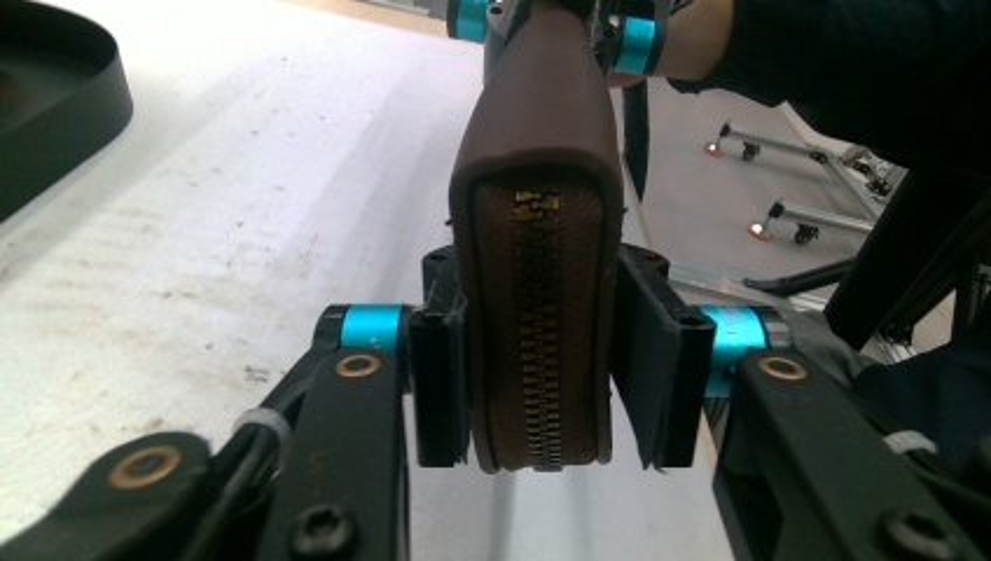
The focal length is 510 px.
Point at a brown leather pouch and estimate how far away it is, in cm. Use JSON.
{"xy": [534, 181], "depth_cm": 7.6}
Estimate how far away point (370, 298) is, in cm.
20.9
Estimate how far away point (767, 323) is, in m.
0.083
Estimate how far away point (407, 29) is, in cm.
46.2
